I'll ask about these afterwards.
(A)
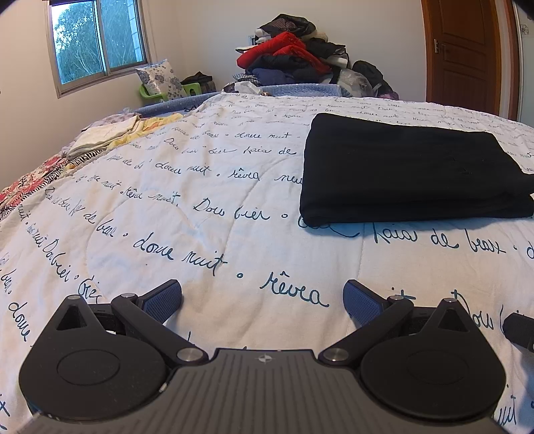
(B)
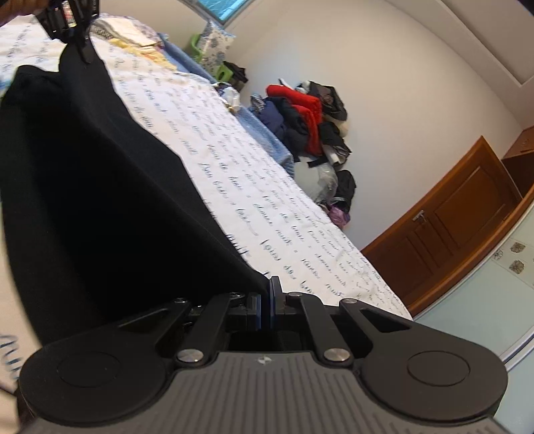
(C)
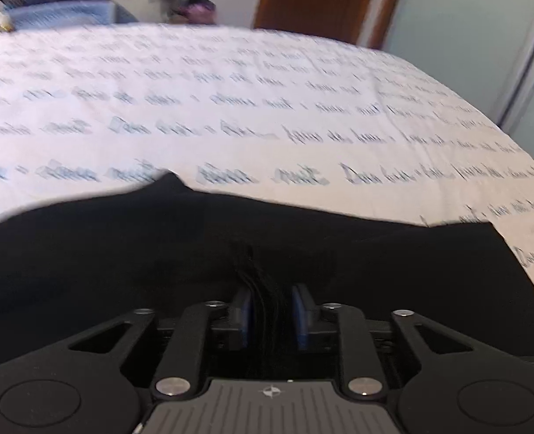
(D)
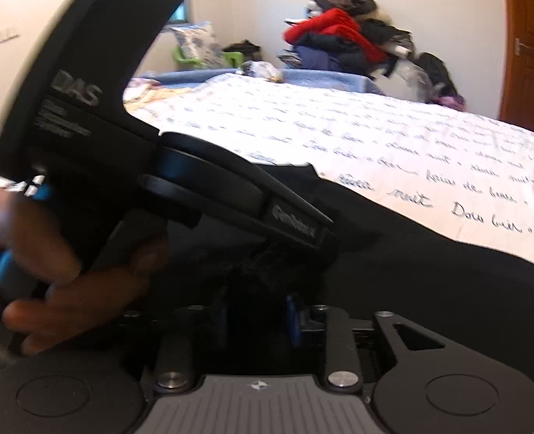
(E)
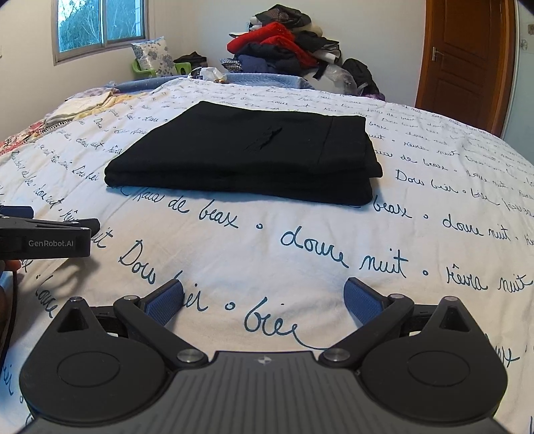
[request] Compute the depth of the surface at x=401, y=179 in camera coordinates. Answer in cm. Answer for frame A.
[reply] Around 18.4 cm
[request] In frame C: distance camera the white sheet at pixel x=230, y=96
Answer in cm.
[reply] Around 33.1 cm
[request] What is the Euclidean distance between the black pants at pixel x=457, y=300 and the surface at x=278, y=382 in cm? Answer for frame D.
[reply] Around 14.0 cm
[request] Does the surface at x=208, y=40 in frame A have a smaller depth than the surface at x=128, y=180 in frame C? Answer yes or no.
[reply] No
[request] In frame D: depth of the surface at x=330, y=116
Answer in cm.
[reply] Around 51.1 cm
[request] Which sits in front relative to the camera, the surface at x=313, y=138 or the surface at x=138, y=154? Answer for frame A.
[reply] The surface at x=313, y=138
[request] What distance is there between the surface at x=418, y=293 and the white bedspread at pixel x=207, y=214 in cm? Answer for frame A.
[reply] Around 18.1 cm
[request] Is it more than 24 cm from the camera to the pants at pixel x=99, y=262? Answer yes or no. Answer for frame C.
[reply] No
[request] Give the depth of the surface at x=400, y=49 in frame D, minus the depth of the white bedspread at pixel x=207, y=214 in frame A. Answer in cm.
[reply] 136.8 cm
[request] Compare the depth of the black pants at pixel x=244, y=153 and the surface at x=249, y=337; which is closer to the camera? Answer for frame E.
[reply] The surface at x=249, y=337
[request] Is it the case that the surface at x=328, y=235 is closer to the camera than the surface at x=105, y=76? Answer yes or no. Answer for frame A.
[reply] Yes
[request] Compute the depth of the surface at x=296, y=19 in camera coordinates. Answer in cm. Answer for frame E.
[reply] Around 145.3 cm
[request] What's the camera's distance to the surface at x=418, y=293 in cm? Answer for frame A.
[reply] Around 12.9 cm
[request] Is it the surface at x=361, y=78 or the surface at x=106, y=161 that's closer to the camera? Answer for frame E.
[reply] The surface at x=106, y=161
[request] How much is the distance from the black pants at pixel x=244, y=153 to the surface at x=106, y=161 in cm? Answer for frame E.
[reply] Around 22.0 cm
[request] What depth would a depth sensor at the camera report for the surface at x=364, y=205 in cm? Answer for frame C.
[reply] Around 25.0 cm
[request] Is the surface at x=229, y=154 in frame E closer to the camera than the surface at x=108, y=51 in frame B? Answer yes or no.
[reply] Yes
